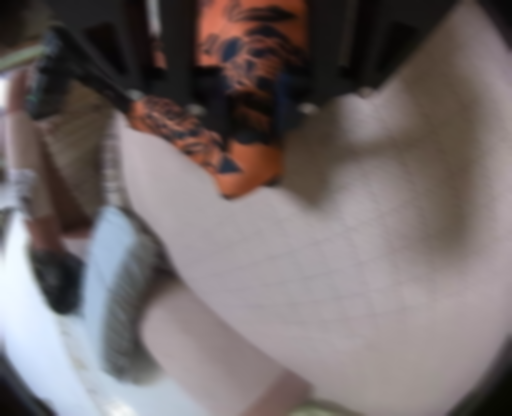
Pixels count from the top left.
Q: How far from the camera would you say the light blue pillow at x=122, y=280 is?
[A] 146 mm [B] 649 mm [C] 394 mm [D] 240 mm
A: C
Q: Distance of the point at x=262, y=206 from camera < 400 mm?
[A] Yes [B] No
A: A
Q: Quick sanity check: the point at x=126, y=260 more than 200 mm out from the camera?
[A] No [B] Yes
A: B
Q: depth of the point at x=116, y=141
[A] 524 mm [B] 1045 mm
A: A
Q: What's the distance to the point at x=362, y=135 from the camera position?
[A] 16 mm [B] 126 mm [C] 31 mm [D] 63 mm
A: B
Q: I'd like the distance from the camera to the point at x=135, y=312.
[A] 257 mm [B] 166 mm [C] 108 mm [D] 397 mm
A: D
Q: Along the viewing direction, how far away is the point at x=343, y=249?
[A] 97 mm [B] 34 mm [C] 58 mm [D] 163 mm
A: D
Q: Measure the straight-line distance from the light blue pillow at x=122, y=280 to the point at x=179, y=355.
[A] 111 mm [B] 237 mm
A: B
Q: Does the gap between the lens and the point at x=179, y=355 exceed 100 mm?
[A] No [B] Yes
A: B
